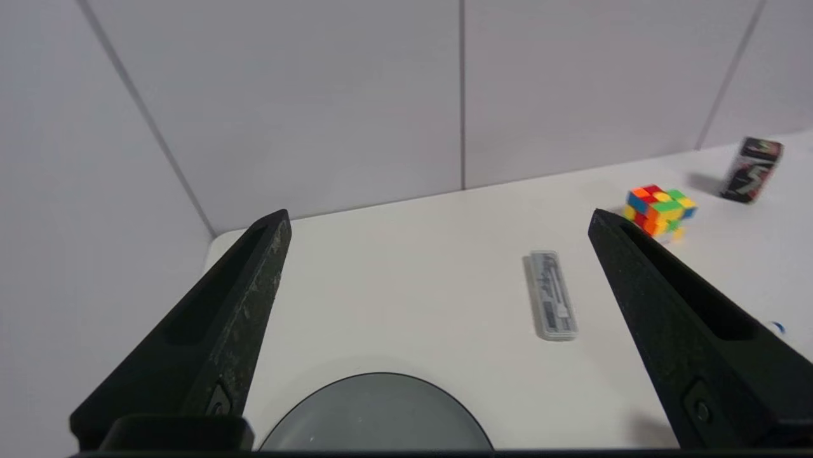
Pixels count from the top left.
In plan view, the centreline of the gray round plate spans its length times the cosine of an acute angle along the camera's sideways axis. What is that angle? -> approximately 2 degrees
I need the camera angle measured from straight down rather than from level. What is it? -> approximately 47 degrees
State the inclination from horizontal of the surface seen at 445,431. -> approximately 17 degrees
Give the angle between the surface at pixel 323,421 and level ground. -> approximately 16 degrees
